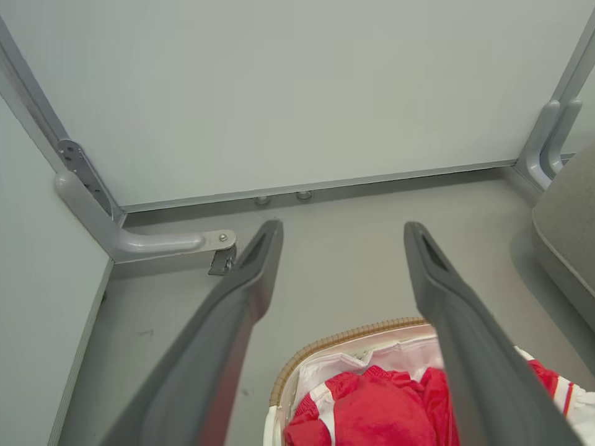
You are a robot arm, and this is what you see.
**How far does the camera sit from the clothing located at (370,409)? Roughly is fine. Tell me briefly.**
The camera sees the clothing located at (370,409) at a depth of 31 centimetres.

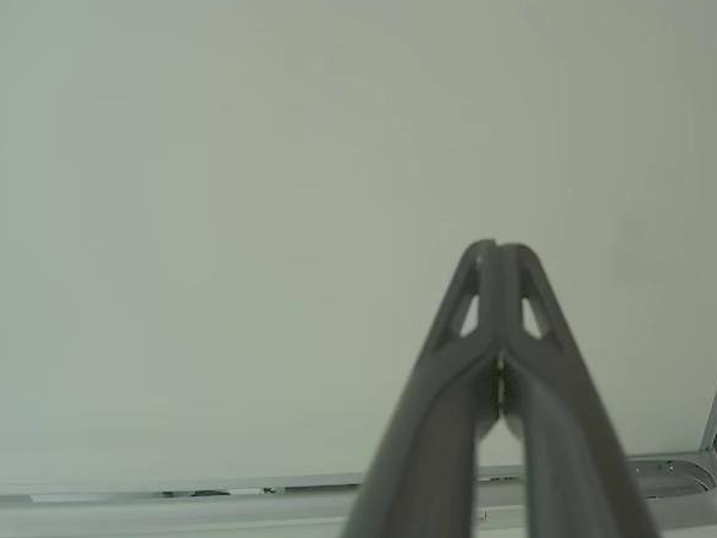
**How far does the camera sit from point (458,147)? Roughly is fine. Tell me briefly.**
The camera sees point (458,147) at a depth of 66 centimetres.

